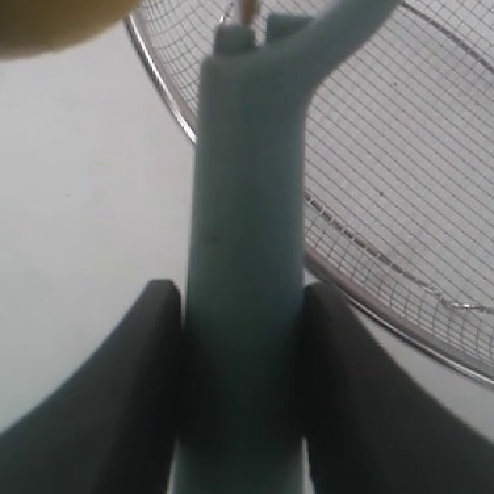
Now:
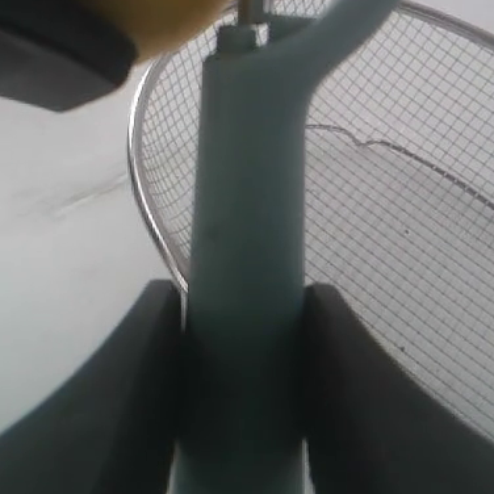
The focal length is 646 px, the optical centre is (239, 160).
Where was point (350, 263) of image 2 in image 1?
[340, 114]
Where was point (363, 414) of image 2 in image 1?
on the gripper
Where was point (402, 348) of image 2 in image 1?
[383, 193]
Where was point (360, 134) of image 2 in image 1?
out of view
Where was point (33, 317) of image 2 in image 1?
[15, 142]
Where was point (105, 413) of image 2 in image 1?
on the gripper
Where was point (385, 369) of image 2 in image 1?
on the gripper
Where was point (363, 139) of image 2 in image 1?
out of view
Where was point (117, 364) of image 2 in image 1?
on the gripper
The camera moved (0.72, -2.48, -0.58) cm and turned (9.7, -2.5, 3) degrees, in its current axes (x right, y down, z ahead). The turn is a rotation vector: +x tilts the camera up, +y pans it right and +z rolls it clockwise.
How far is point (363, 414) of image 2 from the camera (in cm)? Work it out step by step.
Match in image 1: it moves with the camera, so can't triangulate
Depth by eye: about 7.6 cm
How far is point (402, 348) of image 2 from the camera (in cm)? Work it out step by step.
Match in image 1: (383, 193)
Lens distortion: small
Corrected for the turn = (383, 193) rotated by (-9.7, 2.5, -3) degrees = (421, 297)
Parallax in y = 297 - 348 = -51 px
Pixels from centre = 297 - 160 = 137 px
Depth = (focal length * move down - pixels from centre * move ahead) / parallax = (646 * (-2.48) - 137 * (-0.58)) / (-51) = (-1602.08 - (-79.46)) / (-51) = -1522.62 / (-51) = 29.9 cm
